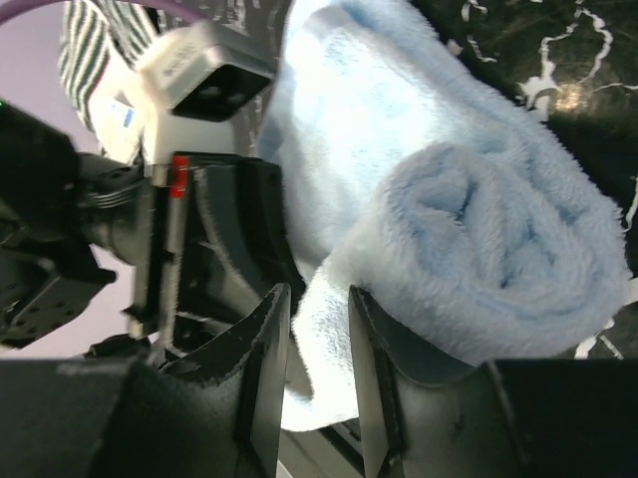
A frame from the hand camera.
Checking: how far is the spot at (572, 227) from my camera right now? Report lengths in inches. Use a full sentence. The distance from the camera to the spot at (572, 227) is 4.4 inches.
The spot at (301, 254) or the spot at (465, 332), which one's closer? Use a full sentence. Of the spot at (465, 332) and the spot at (301, 254), the one in front from the camera's view is the spot at (465, 332).
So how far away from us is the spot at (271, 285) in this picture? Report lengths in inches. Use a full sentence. The spot at (271, 285) appears at a camera distance of 7.9 inches.
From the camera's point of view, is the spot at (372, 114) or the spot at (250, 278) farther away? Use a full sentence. Comparing how far the spot at (250, 278) and the spot at (372, 114) are from the camera, the farther is the spot at (250, 278).
